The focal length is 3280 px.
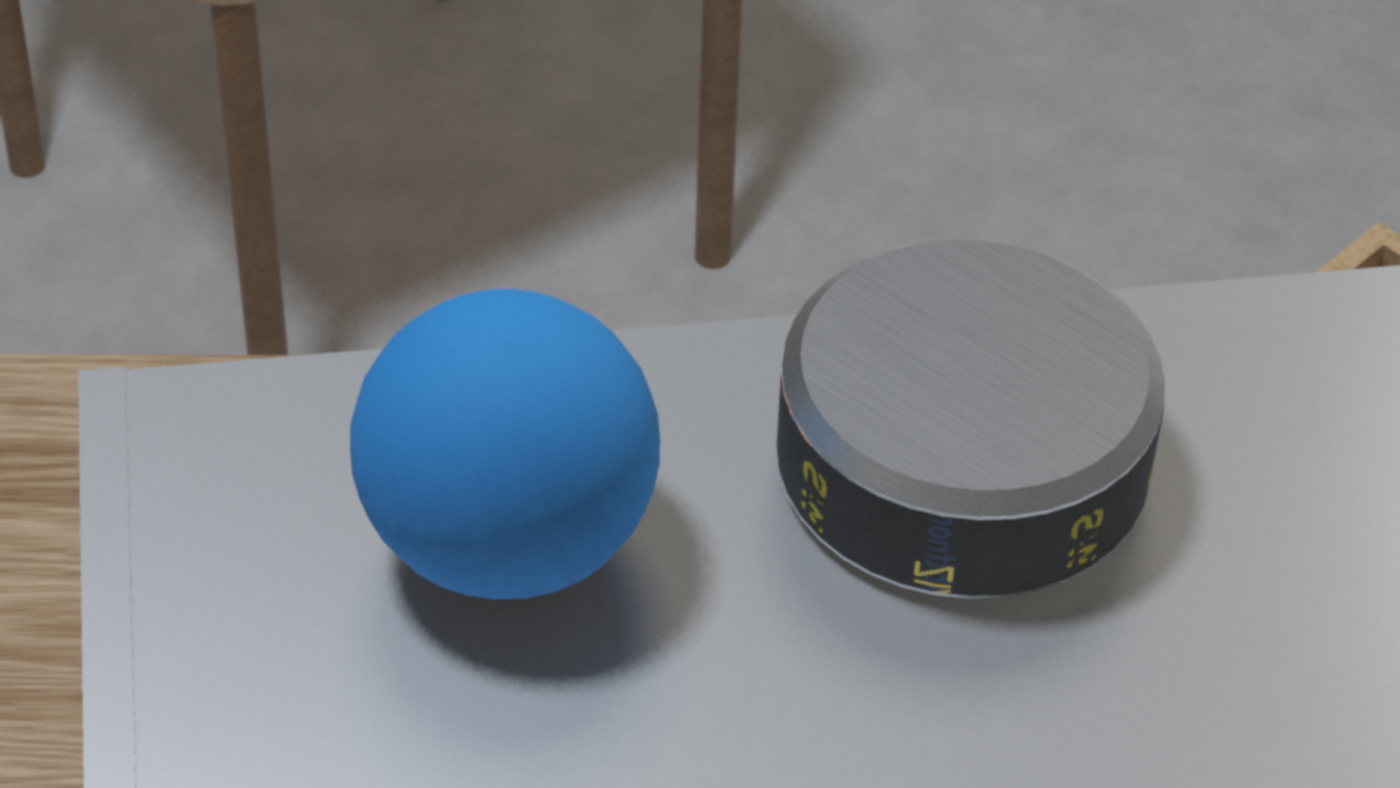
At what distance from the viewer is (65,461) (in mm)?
1496

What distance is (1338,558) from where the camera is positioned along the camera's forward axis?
733mm

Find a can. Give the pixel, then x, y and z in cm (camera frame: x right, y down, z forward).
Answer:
[968,418], at (5.8, 0.5, 71.1)

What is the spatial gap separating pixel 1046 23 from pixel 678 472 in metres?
1.988

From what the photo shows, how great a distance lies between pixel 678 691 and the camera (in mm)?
702

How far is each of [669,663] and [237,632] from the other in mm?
94

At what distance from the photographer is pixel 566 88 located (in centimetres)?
261.6

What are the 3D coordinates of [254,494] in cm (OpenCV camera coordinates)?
(-10.0, 2.3, 73.8)

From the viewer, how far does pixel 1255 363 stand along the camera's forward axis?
774 mm

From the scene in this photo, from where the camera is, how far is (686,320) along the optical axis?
243.9 cm

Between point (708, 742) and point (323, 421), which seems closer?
point (708, 742)

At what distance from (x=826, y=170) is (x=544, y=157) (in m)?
0.220

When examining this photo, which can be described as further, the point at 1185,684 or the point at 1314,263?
the point at 1314,263

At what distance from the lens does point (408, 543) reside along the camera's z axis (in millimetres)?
687

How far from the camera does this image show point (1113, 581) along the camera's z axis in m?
0.726

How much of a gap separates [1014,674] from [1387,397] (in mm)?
126

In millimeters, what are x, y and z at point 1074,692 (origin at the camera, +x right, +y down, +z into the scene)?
(80, 64, 704)

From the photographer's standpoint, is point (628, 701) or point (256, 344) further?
point (256, 344)
